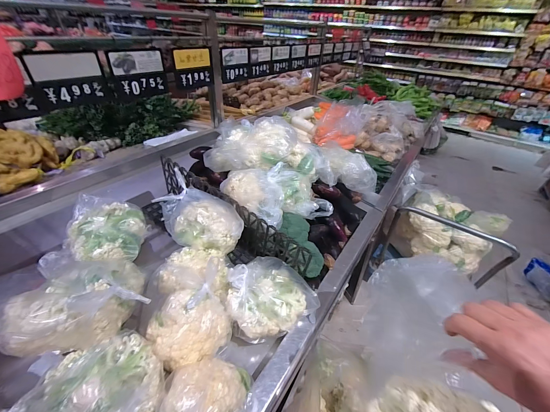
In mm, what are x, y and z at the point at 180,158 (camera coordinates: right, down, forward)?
(-436, -221, 1126)

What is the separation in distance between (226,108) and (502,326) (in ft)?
5.363

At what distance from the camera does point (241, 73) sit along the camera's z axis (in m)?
1.362

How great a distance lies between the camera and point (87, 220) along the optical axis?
0.686 m

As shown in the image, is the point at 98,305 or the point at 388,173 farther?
the point at 388,173

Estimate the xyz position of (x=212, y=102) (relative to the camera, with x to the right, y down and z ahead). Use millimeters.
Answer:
(-331, -548, 1291)

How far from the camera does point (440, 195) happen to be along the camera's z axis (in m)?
1.543

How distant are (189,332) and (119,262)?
0.225m

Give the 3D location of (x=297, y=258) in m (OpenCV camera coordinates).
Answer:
(0.061, 0.146, 0.677)

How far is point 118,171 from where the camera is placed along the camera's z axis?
3.233ft

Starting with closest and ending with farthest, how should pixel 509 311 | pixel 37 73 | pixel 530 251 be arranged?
pixel 509 311 < pixel 37 73 < pixel 530 251

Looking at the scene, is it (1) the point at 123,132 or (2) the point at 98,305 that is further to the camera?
(1) the point at 123,132

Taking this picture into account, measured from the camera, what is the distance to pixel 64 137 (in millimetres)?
1255

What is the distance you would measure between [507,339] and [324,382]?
93.5cm

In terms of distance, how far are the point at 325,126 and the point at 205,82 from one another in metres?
0.661

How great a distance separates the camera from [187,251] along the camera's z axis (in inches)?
26.59

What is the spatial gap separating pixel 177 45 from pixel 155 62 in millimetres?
131

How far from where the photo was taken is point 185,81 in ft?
3.553

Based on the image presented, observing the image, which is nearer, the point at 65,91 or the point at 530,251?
the point at 65,91

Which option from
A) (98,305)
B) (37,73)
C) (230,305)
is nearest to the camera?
(98,305)

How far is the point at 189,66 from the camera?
1.077 metres

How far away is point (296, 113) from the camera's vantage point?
1553 mm

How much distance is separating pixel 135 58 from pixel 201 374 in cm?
103.7
